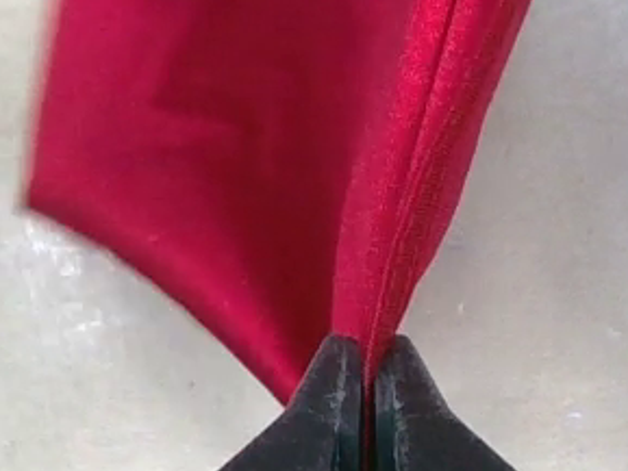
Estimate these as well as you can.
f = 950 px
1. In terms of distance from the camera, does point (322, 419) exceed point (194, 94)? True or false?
false
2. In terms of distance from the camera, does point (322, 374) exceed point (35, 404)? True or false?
false
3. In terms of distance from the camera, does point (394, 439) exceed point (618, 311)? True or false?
false
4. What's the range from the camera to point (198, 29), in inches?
Its depth is about 11.5 inches.
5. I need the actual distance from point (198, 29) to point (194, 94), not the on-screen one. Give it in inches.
Around 0.8 inches.
